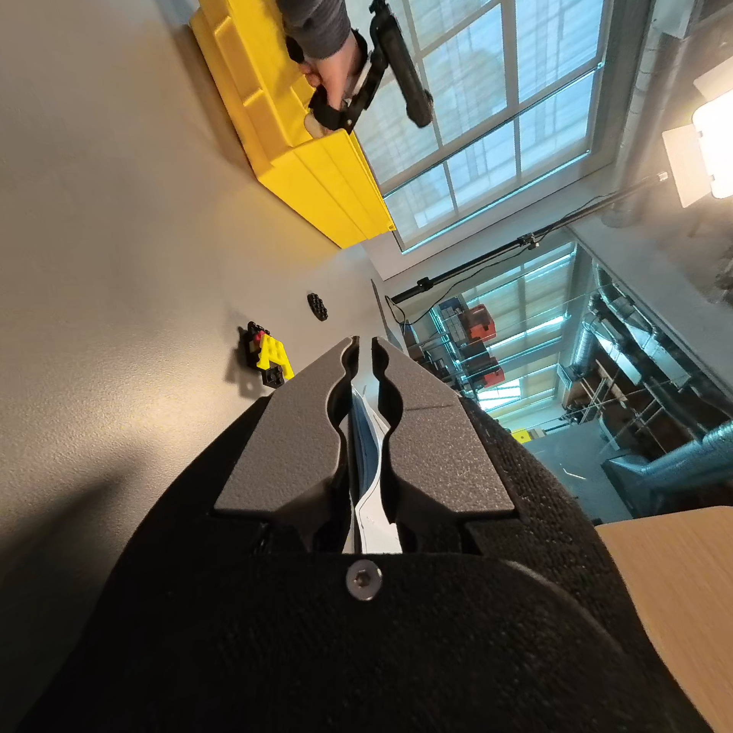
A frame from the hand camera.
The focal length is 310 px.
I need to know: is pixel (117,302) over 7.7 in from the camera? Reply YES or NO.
NO
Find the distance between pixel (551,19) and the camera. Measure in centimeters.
The depth is 224.6 cm.
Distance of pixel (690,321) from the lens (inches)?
The depth is 94.3 in.
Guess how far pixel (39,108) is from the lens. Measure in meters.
About 0.130 m from the camera.
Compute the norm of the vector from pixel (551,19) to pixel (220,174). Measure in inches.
approx 135.1 in
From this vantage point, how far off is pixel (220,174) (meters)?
I'd estimate 0.254 m.
